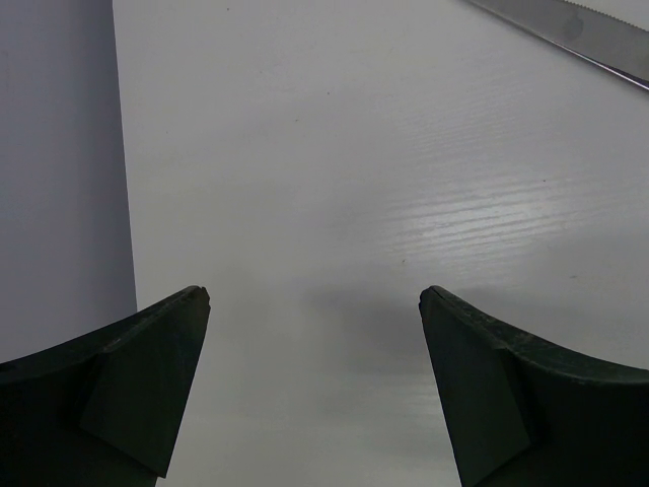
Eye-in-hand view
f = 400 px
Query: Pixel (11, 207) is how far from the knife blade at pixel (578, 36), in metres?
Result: 0.327 metres
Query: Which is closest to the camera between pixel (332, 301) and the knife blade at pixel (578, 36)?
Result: the knife blade at pixel (578, 36)
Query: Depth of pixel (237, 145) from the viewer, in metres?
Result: 0.249 metres
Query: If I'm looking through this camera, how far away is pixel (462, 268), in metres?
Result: 0.185 metres
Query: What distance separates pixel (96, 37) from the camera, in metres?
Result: 0.316 metres
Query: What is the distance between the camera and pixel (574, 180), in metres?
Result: 0.164 metres
